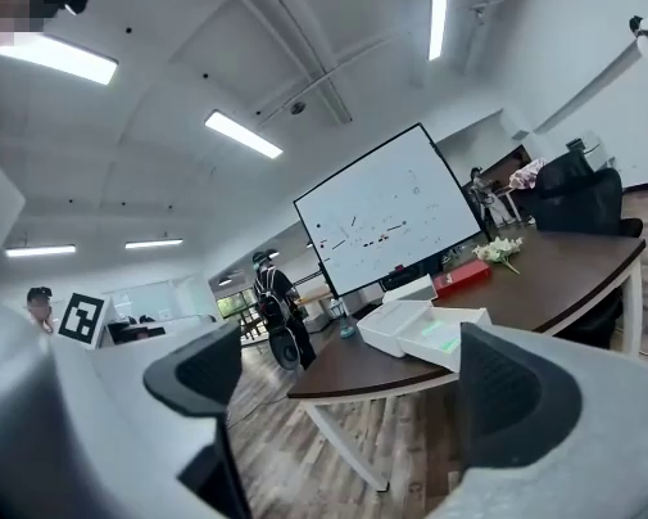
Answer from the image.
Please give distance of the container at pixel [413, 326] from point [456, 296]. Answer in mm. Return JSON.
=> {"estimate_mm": 279}
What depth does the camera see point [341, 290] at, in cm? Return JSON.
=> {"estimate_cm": 156.6}
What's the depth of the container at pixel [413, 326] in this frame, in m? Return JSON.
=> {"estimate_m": 0.573}
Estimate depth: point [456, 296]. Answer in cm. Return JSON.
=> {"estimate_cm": 68.6}
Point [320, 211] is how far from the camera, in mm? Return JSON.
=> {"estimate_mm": 1524}
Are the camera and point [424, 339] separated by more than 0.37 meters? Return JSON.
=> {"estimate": true}
